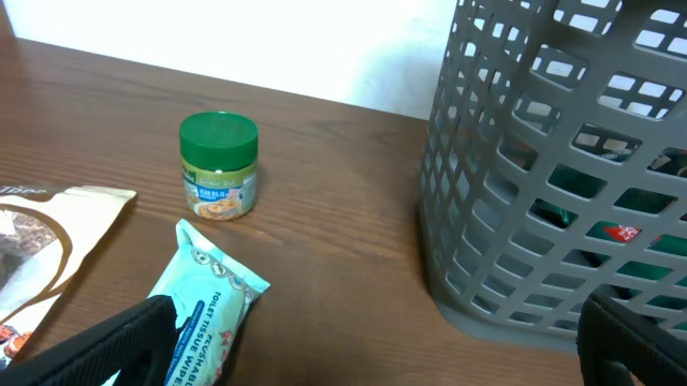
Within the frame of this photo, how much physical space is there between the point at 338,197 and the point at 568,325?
243mm

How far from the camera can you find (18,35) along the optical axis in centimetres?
56.8

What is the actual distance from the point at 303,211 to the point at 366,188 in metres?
0.09

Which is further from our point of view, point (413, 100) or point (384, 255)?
point (413, 100)

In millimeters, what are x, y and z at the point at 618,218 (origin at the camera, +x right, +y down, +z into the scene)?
(140, 13, 177)

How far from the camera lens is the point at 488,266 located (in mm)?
224

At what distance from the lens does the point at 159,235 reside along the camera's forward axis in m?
0.31

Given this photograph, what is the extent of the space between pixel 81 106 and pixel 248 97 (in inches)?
8.70

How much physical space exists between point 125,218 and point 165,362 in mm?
271

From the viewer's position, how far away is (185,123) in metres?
0.30

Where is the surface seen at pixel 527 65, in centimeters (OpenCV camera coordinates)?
(8.4, -5.9, 15.9)

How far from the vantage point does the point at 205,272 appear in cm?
22.6

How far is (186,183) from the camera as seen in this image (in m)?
0.31

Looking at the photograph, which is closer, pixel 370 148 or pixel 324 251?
pixel 324 251

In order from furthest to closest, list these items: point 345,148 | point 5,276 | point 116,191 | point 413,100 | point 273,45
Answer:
1. point 413,100
2. point 273,45
3. point 345,148
4. point 116,191
5. point 5,276

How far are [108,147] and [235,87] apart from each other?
24.1cm

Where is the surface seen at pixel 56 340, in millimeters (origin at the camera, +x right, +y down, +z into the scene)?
(-186, 94, 222)

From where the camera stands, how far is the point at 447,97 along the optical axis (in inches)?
11.73

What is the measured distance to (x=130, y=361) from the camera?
0.07m

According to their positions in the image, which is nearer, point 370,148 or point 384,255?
point 384,255

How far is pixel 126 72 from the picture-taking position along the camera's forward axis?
0.54 metres

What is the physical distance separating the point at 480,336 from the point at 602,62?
225 mm

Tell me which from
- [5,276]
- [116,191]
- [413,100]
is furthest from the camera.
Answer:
[413,100]
